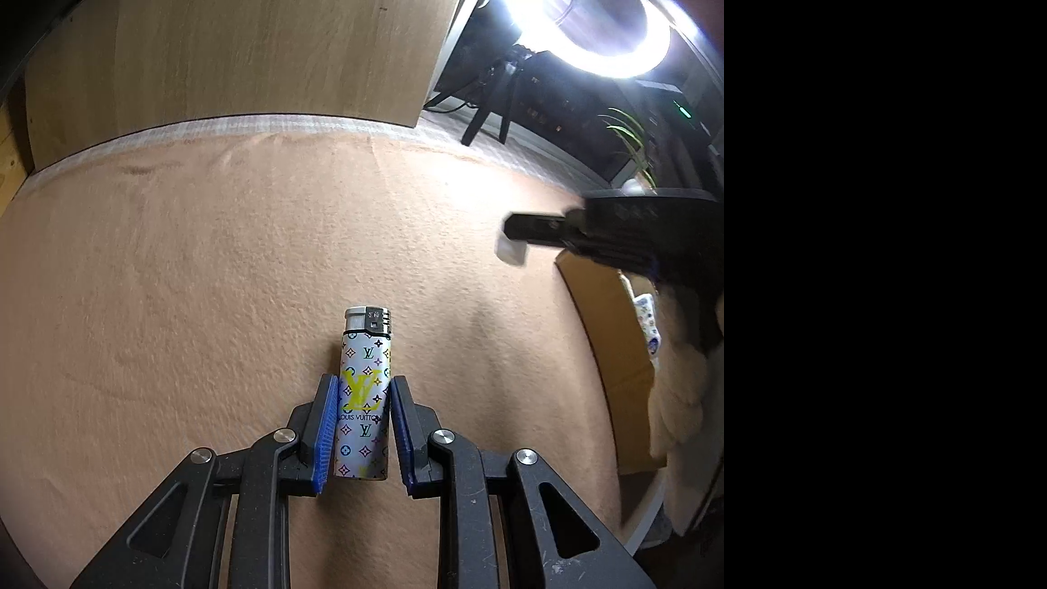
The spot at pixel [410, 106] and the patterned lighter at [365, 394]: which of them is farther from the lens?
I think the spot at pixel [410, 106].
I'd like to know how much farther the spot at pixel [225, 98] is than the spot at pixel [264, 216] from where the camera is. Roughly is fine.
Something like 40 mm.
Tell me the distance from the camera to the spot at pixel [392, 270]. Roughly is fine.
Maybe 180 mm.
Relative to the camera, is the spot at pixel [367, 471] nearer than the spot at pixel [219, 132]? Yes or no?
yes
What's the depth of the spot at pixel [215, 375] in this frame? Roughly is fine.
About 123 mm from the camera.
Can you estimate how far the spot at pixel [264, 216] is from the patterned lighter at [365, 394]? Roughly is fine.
approx 135 mm
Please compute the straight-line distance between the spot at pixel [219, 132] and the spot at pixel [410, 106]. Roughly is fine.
~229 mm
